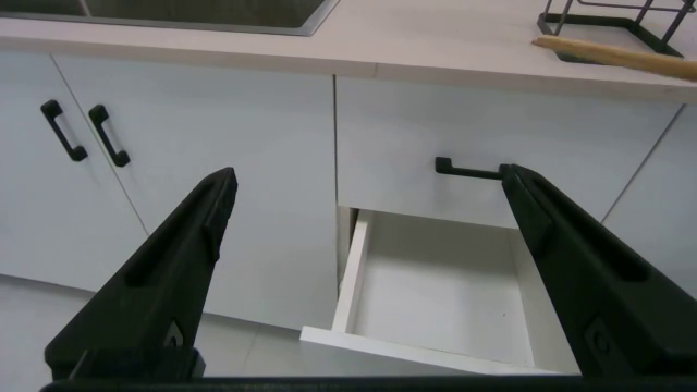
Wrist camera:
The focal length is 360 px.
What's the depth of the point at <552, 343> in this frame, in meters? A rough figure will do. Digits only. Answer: 0.51
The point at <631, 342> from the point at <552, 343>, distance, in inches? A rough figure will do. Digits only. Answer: 21
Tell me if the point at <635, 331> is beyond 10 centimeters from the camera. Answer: nope
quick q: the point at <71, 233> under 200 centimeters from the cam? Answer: yep
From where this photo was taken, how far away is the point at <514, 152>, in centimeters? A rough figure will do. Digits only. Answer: 45
